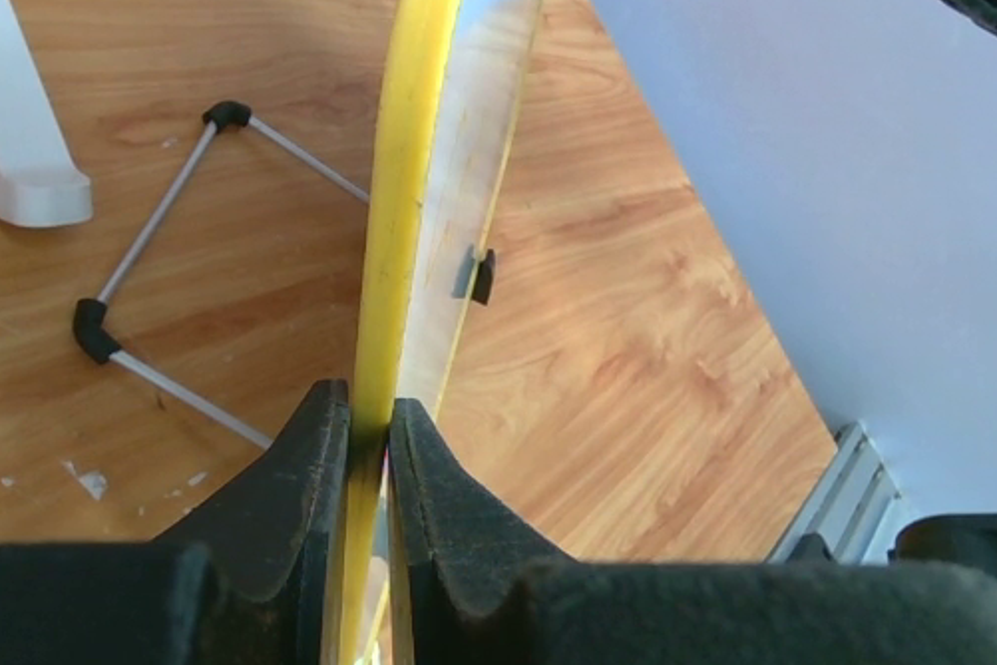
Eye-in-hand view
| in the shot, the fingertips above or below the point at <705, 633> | Above. |
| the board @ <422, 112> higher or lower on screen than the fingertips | Higher. |
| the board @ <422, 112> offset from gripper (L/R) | Right: 0.6 cm. |
